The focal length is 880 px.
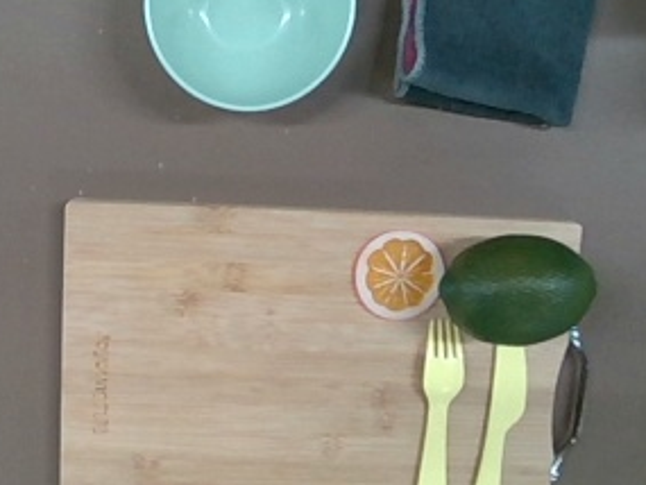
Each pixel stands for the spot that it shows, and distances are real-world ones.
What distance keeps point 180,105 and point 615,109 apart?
27.7 centimetres

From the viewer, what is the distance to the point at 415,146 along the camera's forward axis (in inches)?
22.85

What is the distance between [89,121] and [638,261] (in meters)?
0.369

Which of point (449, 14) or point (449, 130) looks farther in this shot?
point (449, 130)

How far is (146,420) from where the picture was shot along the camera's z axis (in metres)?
0.571

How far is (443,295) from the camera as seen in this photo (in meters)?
0.554

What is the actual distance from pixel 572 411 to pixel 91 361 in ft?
1.054

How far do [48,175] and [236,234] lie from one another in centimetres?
12.8

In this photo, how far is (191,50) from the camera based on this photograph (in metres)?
0.526

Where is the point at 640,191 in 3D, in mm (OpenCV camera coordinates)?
(201, -33, 607)

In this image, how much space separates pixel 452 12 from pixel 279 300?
20.5 cm

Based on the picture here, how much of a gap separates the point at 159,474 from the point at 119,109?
244 mm

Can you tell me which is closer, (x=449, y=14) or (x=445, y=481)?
(x=449, y=14)

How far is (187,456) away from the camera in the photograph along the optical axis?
579 millimetres

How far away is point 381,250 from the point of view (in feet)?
1.870

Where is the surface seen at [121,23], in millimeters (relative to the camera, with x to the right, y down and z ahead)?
(-127, -138, 540)

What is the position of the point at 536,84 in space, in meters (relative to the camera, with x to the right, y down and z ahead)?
(0.126, -0.096, 0.560)

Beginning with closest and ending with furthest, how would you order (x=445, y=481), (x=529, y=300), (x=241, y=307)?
(x=529, y=300) < (x=241, y=307) < (x=445, y=481)

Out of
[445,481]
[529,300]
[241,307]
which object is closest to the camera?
[529,300]

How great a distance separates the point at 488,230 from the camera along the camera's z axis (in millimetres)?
584

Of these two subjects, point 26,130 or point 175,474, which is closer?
point 26,130

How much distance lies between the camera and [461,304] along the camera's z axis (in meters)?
0.543

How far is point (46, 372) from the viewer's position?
1.870 ft
